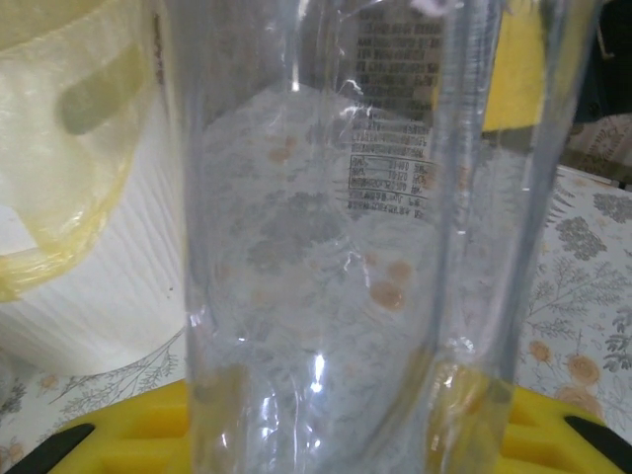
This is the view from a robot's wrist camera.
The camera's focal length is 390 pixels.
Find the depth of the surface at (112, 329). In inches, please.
Roughly 13.1 inches from the viewpoint.
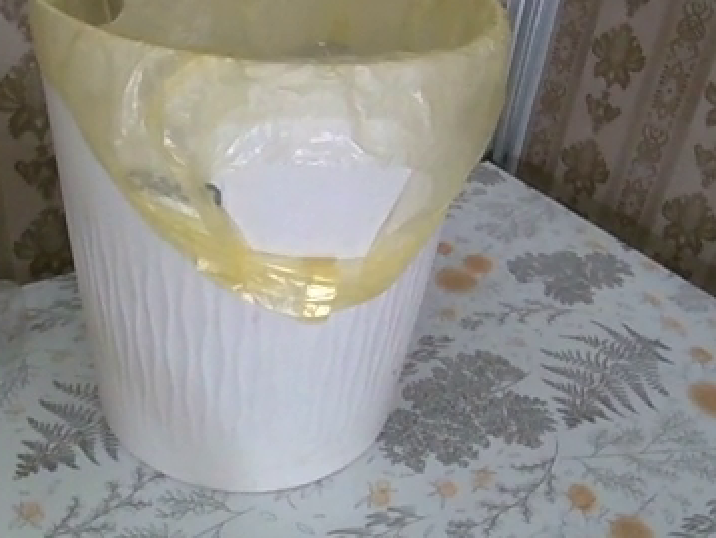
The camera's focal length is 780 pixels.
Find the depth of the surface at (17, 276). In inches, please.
Roughly 26.4 inches from the viewpoint.
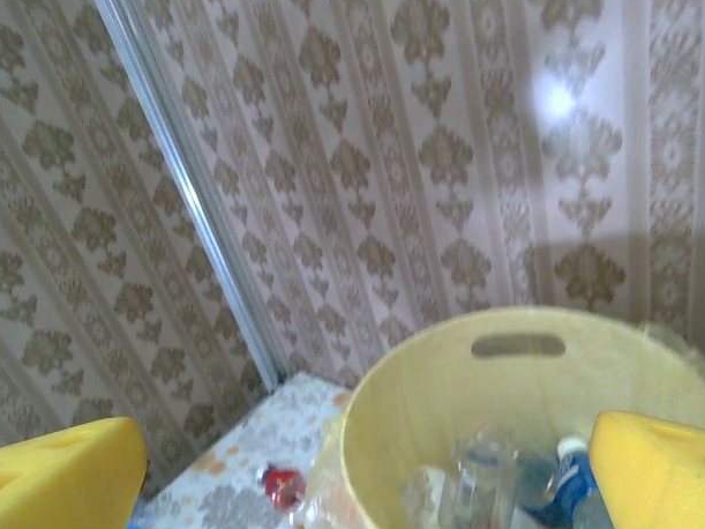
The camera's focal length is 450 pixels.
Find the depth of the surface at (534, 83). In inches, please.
Roughly 15.9 inches from the viewpoint.
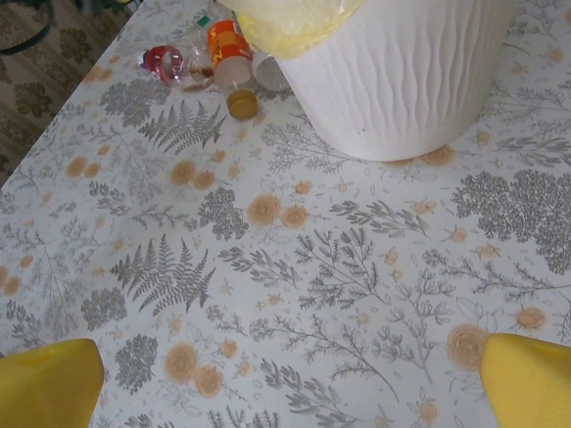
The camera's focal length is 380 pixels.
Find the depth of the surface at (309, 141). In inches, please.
Roughly 19.1 inches from the viewpoint.
